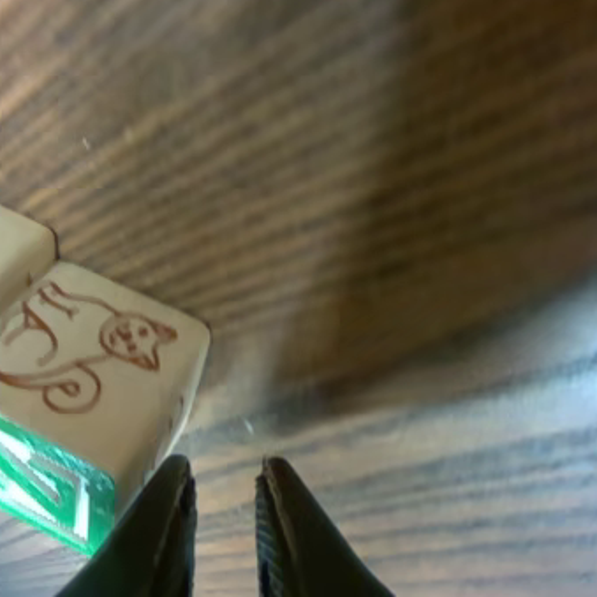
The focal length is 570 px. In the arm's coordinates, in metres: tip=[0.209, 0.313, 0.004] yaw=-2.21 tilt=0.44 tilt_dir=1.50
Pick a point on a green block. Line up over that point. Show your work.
Green block: at (13, 467)
Going straight down, the gripper lands at: (249, 424)
Error right in the picture ≈ -0.026 m
Error up in the picture ≈ 0.013 m (measured in the arm's xy plane; from this camera angle, the point appears below the landing spot)
Picture right, in the arm's axes = (cos(yaw), sin(yaw)) = (cos(-2.21), sin(-2.21)) = (-0.597, -0.803)
Picture up, in the arm's axes = (-sin(yaw), cos(yaw)) = (0.803, -0.597)
Move = error right * picture right + error up * picture up = -0.026 * (-0.597, -0.803) + 0.013 * (0.803, -0.597) = (0.026, 0.013) m
Goal = tip + move = (0.209, 0.313) + (0.026, 0.013) = (0.235, 0.326) m
Distance to move = sqrt(0.026^2 + 0.013^2) = 0.029 m
Lined up before the move (within 0.02 m)? 0.029 >= 0.02, so no
